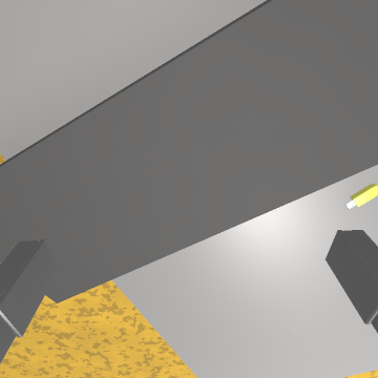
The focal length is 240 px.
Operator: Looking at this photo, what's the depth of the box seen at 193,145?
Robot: About 0.123 metres.
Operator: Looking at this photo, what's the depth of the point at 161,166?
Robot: About 0.128 metres.
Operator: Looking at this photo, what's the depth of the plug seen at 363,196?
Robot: About 0.212 metres.
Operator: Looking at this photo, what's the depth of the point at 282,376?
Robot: About 0.400 metres.
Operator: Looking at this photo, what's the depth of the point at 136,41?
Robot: About 0.152 metres.
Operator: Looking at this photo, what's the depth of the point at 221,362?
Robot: About 0.367 metres.
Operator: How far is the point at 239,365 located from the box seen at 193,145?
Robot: It comes to 0.404 metres.
